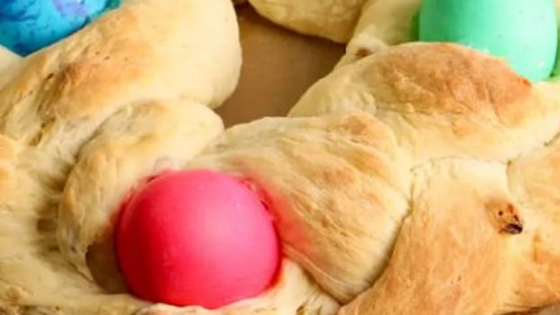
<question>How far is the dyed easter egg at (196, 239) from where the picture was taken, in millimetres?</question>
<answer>around 529 mm</answer>
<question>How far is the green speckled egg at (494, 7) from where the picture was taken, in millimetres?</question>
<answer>around 583 mm</answer>
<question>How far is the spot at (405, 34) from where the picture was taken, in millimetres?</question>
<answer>around 611 mm</answer>
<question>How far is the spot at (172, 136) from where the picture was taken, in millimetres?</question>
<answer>around 561 mm</answer>
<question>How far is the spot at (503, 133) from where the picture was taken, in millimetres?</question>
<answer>around 573 mm</answer>
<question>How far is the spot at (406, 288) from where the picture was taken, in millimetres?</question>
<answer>around 544 mm</answer>
